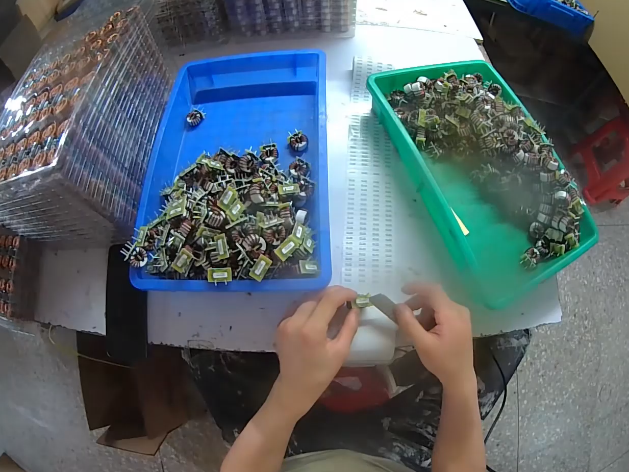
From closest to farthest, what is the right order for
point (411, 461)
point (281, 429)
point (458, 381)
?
point (458, 381), point (281, 429), point (411, 461)

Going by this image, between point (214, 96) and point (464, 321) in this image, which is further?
point (214, 96)

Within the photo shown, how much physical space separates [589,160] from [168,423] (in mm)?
2235

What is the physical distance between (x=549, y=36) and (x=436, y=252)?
152.1 centimetres

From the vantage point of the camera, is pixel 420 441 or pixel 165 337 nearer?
pixel 165 337

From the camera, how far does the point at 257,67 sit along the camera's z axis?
0.46m

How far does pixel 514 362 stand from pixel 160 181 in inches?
26.74

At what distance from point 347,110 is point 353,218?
0.610 feet

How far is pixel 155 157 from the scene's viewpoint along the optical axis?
1.257 ft

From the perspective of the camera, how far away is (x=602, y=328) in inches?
38.59

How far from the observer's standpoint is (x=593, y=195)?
1205mm

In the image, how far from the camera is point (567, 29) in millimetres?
617

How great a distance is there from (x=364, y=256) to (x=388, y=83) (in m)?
0.27

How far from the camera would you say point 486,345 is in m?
0.50

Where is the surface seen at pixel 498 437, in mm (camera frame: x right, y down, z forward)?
(671, 793, 866)

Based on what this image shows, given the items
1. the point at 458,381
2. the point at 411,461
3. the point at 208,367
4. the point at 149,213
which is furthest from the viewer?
the point at 208,367

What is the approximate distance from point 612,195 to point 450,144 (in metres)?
1.66

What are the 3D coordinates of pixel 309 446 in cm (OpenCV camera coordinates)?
(-2.0, 33.8, 42.3)

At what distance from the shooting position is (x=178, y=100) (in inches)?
16.93

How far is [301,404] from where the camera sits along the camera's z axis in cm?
32.2

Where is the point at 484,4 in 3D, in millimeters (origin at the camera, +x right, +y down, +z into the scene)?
(686, -1007, 922)

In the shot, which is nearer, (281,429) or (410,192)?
(281,429)

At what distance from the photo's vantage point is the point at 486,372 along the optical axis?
0.47 metres
